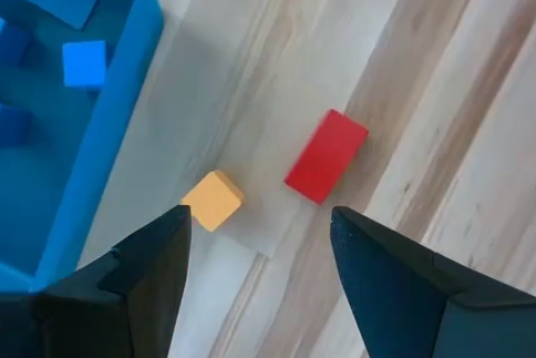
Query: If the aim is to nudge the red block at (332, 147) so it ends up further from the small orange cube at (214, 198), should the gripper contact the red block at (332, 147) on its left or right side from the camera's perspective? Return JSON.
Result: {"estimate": "left"}
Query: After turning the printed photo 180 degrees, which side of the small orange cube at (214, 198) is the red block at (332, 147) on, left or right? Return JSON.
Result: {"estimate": "left"}
